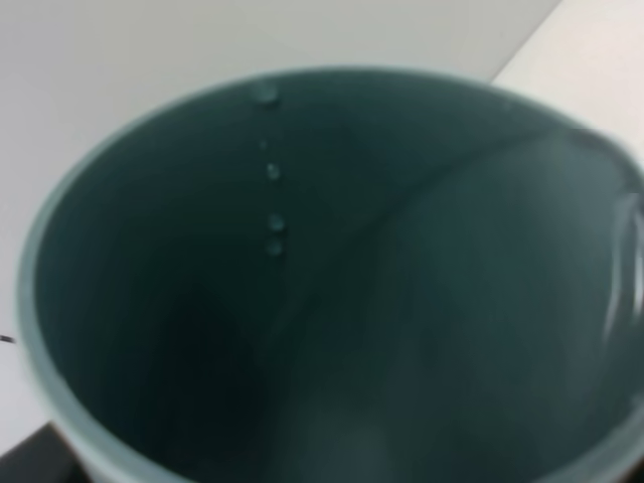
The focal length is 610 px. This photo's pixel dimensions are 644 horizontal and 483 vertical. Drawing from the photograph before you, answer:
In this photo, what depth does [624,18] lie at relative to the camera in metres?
0.295

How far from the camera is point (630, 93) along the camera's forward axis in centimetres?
27.7

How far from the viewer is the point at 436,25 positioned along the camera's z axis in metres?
0.319

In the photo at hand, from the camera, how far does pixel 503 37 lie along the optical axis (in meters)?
0.332

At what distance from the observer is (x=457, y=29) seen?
1.055 feet

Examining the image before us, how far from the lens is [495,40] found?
1.086 ft

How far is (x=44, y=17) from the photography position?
0.895ft

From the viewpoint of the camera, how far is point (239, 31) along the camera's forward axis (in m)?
0.296

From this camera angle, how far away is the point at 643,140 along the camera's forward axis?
0.855 ft
